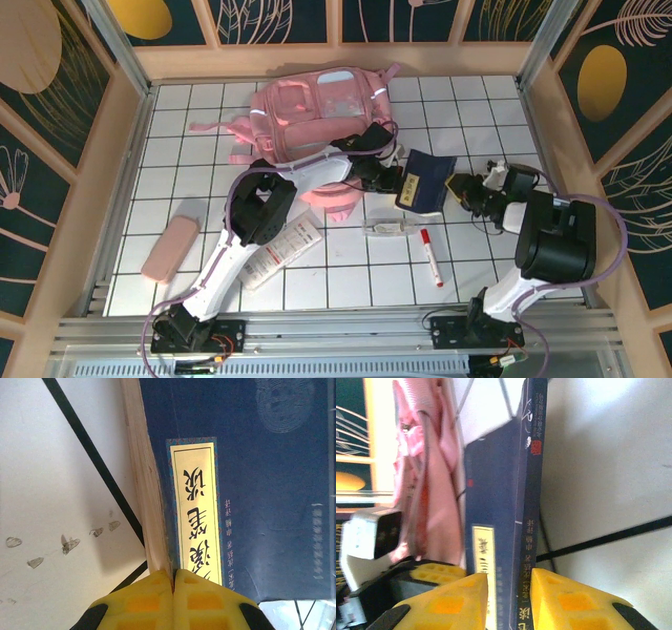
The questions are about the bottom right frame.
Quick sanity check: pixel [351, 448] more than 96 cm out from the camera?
No.
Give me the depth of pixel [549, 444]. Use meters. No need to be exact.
The depth is 0.13 m.
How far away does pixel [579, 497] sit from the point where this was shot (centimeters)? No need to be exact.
About 11 cm.
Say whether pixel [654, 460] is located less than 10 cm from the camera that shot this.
Yes.
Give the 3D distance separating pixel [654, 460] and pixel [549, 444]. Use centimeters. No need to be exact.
The distance is about 6 cm.
